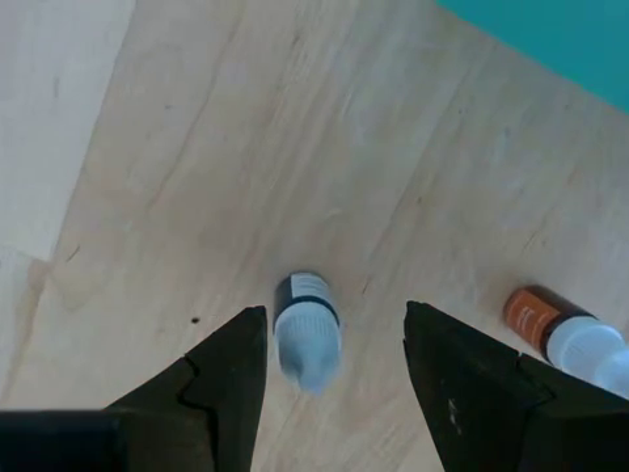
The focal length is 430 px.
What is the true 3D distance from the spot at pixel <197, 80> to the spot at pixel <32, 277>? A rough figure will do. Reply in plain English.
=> Taking depth into account, the spot at pixel <197, 80> and the spot at pixel <32, 277> are 8 centimetres apart.
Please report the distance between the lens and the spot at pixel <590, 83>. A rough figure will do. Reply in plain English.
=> Along the camera's viewing axis, the spot at pixel <590, 83> is 13 centimetres out.
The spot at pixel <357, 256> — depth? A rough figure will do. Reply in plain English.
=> The camera is separated from the spot at pixel <357, 256> by 14 centimetres.
